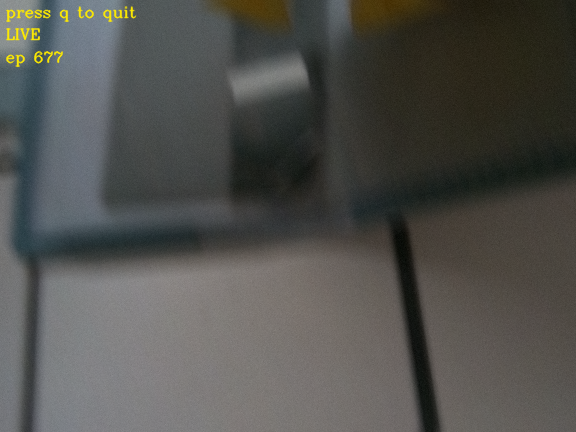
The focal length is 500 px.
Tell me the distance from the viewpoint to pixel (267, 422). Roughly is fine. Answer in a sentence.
Its depth is about 4 inches.
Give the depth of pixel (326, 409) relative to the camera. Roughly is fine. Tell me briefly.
Approximately 4 inches.
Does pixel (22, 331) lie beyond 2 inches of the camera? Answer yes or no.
Yes
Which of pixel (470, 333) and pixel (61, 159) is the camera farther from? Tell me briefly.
Probably pixel (61, 159).
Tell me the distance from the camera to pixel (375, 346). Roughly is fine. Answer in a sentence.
Pixel (375, 346) sits about 4 inches away.
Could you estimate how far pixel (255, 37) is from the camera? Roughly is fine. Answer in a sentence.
It's about 5 inches away.
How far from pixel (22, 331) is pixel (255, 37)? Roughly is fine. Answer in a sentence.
It comes to 4 inches.
